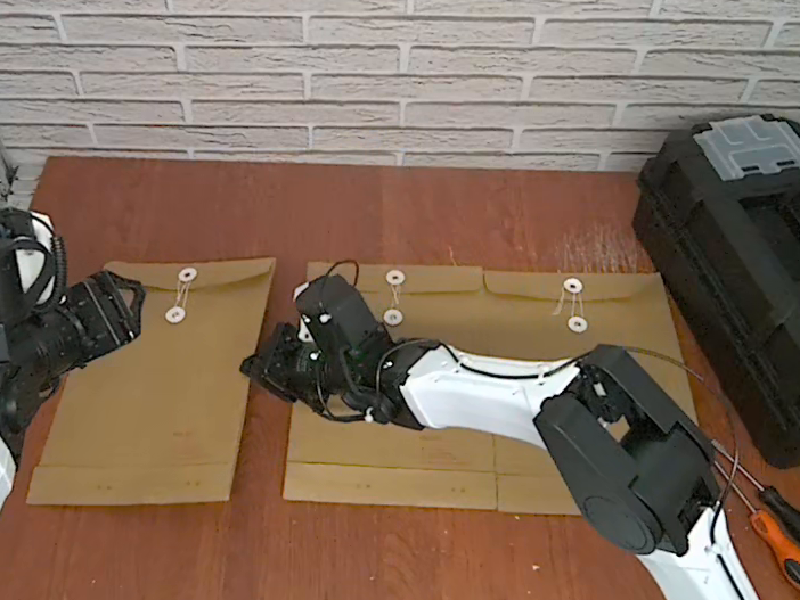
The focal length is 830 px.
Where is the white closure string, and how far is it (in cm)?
(571, 287), 109.6 cm
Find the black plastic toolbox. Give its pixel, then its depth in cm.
(757, 244), 93.9 cm
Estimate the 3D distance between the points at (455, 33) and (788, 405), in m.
0.602
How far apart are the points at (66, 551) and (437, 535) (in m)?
0.396
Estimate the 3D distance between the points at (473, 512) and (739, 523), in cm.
29.1
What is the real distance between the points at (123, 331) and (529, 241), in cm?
63.8
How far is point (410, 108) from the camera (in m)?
1.188
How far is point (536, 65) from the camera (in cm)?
113.5
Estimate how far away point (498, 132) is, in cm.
121.2
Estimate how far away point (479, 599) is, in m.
0.852
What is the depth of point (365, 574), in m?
0.867
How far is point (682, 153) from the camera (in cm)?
102.5
